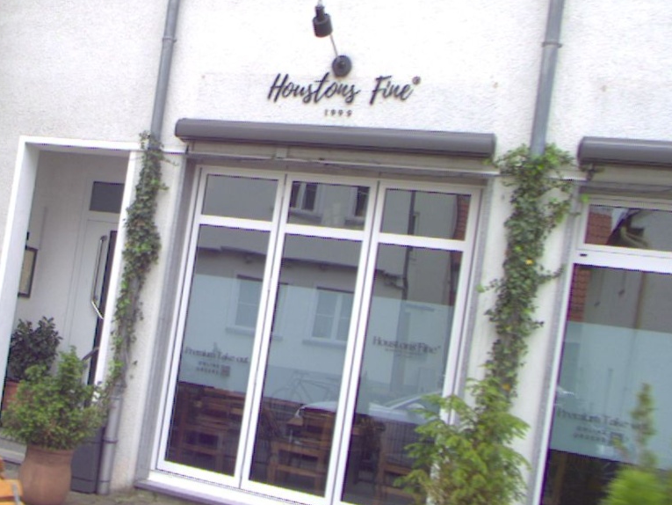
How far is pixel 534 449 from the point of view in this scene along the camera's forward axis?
647 cm

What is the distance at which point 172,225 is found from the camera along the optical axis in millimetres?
7327

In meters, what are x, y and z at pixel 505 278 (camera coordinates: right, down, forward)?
(1.18, 0.19, 6.69)

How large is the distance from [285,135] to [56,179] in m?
3.21

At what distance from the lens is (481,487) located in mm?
5398

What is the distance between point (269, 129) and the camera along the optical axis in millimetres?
6923

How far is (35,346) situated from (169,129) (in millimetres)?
2459

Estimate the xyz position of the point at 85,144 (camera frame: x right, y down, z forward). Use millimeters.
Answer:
(-2228, -945, 7582)

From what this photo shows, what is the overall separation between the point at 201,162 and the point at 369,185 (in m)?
1.44

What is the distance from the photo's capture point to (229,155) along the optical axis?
723 cm

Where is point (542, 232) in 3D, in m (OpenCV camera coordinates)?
(1.41, -0.12, 6.60)

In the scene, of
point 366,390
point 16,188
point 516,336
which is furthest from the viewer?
point 16,188

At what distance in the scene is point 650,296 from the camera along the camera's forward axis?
37.0 ft

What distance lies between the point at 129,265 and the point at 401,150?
2412 millimetres

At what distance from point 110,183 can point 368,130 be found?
3.20 meters

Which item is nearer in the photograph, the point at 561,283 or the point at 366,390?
the point at 561,283

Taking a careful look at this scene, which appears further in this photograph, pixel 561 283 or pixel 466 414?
pixel 561 283

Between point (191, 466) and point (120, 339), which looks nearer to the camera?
point (120, 339)

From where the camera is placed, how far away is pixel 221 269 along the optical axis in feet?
46.3

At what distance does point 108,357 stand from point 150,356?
397 millimetres

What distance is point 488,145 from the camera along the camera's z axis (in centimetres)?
657

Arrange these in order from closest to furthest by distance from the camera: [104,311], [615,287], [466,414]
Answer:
[466,414]
[104,311]
[615,287]

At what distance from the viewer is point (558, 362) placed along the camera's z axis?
6560 millimetres
